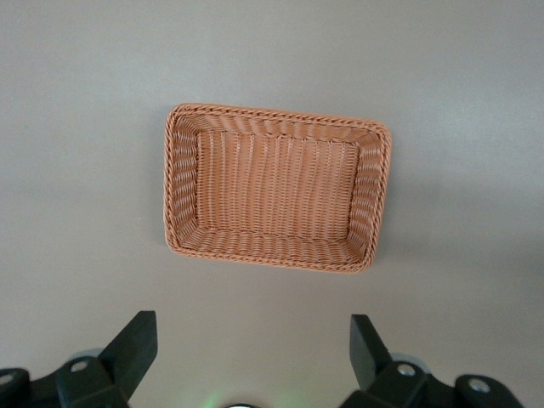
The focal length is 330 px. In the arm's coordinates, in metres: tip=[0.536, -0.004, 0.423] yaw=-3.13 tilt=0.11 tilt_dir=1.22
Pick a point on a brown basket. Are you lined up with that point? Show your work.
Brown basket: at (270, 187)
Where the gripper would land: (278, 198)
Error right in the image: about -0.012 m
Error up in the image: about 0.020 m
Image right, in the arm's axes = (cos(yaw), sin(yaw)) = (cos(-3.13), sin(-3.13)) = (-1.000, -0.012)
Image up, in the arm's axes = (-sin(yaw), cos(yaw)) = (0.012, -1.000)
Move = error right * image right + error up * image up = -0.012 * (-1.000, -0.012) + 0.020 * (0.012, -1.000) = (0.012, -0.020) m
Goal = tip + move = (0.536, -0.004) + (0.012, -0.020) = (0.548, -0.024) m
Distance to move = sqrt(0.012^2 + (-0.020)^2) = 0.023 m
Lined up (within 0.02 m)? 0.023 >= 0.02, so no
